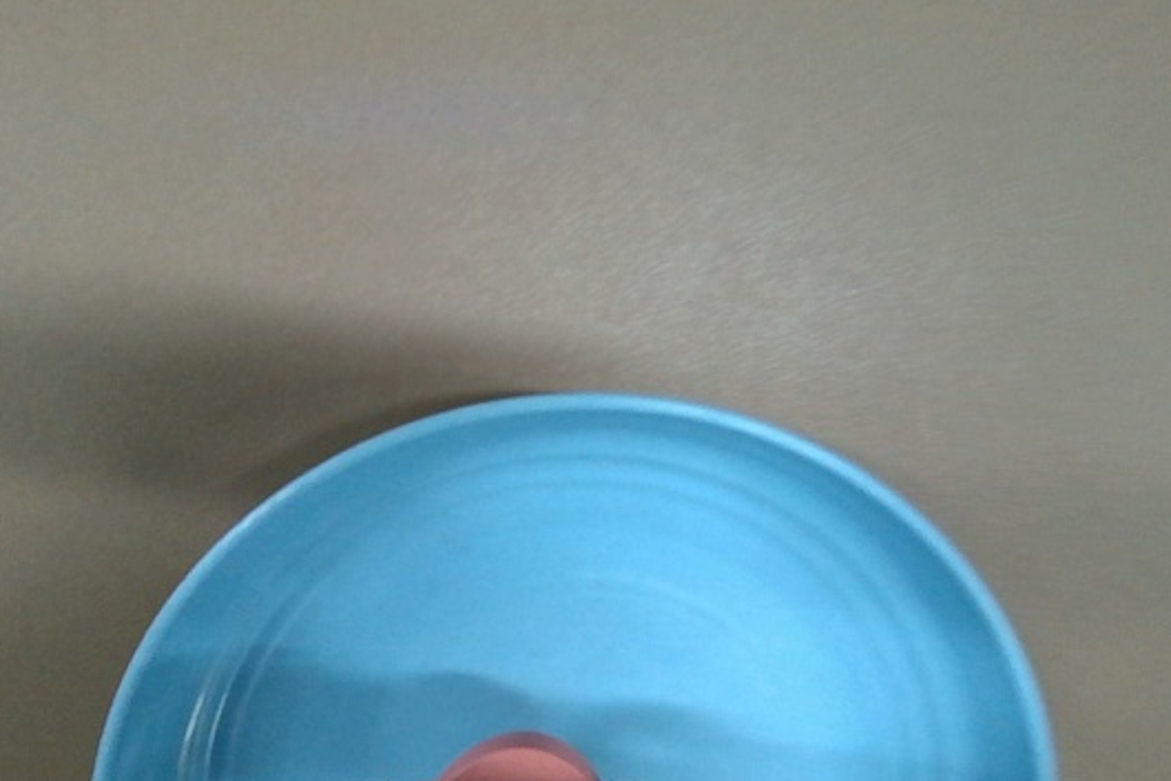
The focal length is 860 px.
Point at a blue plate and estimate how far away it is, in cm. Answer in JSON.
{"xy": [667, 587], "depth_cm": 18.3}
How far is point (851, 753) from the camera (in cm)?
19.2
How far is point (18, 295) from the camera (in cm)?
16.9
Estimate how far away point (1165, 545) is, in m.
0.191
